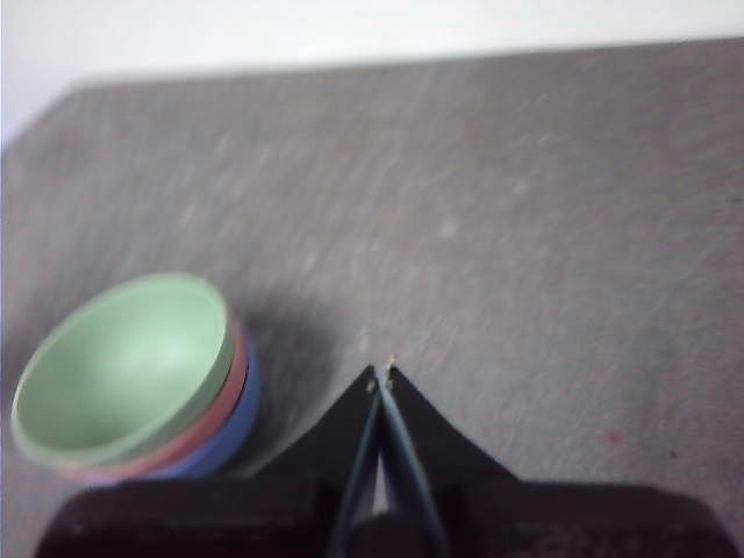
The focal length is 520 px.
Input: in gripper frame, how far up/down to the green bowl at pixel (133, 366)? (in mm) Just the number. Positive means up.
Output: -154
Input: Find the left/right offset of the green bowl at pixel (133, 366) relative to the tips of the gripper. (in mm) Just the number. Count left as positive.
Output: 205
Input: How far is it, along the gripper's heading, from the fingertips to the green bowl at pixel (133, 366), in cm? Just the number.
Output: 27.5
